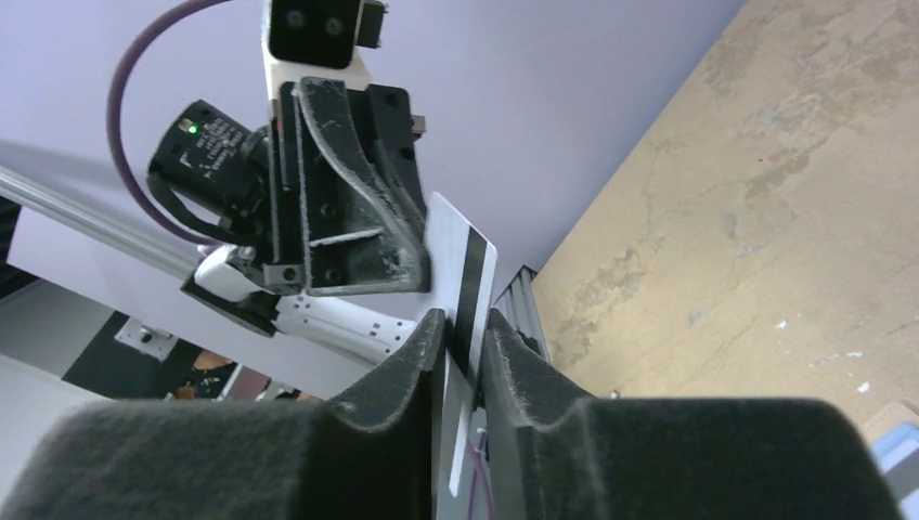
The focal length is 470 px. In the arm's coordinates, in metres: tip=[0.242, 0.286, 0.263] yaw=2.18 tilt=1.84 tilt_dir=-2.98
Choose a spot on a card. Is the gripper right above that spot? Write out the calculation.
Card: pixel (461, 277)
Where the gripper would land: below the image
Offset right in the image ≈ 0.015 m
Offset up in the image ≈ -0.009 m, ignoring height (the point only appears above the landing spot because of the viewpoint)
Image right, in the arm's axes = (cos(yaw), sin(yaw)) = (cos(2.18), sin(2.18)) = (-0.572, 0.820)
Image up, in the arm's axes = (-sin(yaw), cos(yaw)) = (-0.820, -0.572)
Move = offset right × image right + offset up × image up = 0.015 × (-0.572, 0.820) + (-0.009) × (-0.820, -0.572) = (-0.001, 0.017) m
New position = tip + move = (0.242, 0.286) + (-0.001, 0.017) = (0.241, 0.303) m
Distance to move = √((-0.001)² + 0.017²) = 0.017 m
Lined up (within 0.02 m)? 0.017 < 0.02, so yes
